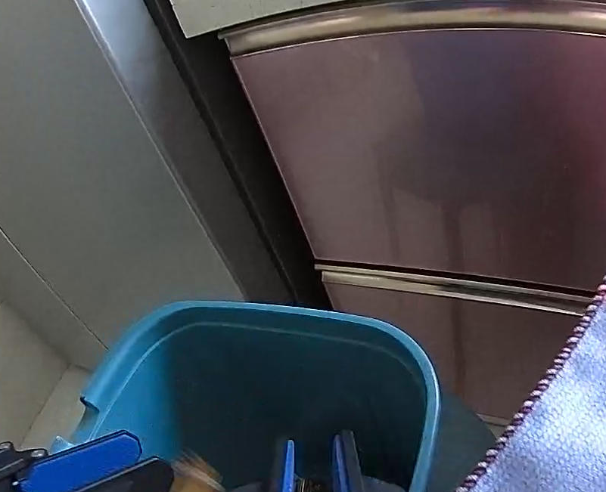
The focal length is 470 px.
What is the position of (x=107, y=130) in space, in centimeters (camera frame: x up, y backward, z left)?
(12.8, -45.0, 20.1)

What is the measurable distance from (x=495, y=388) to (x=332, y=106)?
46.6 cm

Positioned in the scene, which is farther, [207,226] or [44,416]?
[44,416]

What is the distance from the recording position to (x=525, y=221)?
431mm

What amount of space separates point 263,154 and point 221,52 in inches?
5.64

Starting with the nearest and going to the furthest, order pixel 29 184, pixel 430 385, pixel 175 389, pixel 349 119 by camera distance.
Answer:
pixel 430 385 → pixel 175 389 → pixel 349 119 → pixel 29 184

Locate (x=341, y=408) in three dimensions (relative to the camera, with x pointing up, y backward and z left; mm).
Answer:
(-93, -257, -22)

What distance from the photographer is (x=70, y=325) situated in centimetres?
100.8

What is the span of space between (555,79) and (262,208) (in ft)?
1.251

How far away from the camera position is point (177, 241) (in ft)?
1.804

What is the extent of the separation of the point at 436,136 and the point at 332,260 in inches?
9.69

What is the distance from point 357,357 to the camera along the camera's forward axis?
22.3cm

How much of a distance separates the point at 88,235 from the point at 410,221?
44.7 centimetres

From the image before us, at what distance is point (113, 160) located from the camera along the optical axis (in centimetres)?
48.3

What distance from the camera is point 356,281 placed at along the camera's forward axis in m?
0.599

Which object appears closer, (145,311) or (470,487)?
(470,487)

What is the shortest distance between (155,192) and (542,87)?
397 millimetres

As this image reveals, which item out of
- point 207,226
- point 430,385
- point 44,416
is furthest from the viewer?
point 44,416

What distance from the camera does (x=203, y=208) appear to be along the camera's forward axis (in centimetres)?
50.6

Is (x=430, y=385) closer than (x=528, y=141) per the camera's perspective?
Yes

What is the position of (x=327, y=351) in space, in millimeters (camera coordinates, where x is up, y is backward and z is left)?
(-54, -233, -12)

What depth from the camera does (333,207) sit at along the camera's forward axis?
1.783ft

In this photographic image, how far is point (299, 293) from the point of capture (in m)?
0.679
